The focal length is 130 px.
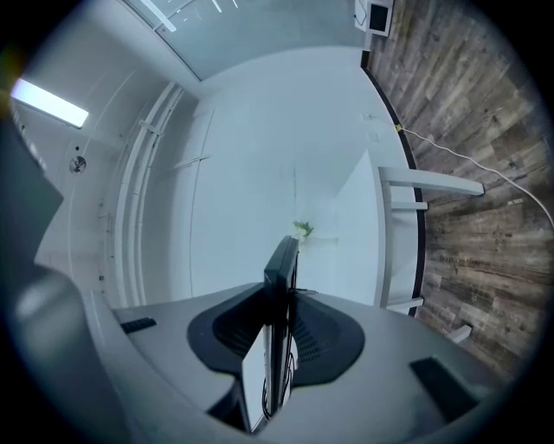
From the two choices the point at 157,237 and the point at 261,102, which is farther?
the point at 157,237

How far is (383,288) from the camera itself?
0.959 ft

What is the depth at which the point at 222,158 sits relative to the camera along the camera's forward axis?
1275mm

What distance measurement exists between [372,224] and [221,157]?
1.468 m

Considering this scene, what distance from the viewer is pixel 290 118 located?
1.116 m

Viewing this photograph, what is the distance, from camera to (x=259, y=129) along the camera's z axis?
1.192 m

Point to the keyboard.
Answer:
(282, 269)

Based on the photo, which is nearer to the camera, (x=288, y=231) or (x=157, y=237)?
(x=288, y=231)

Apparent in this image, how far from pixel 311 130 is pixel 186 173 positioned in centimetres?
152.8

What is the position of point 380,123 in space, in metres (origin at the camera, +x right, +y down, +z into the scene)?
(0.992, -0.925, 0.886)

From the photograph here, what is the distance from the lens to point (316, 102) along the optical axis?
1.066m

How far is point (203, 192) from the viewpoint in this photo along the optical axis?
1.288 meters

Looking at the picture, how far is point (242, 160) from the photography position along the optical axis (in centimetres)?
119.6

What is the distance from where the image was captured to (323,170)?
0.990m

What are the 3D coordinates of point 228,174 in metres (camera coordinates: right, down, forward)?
(-0.480, -0.451, 1.222)

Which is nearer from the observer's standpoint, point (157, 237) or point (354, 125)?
point (354, 125)

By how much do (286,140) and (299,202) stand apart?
614 millimetres

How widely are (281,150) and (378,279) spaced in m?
1.158
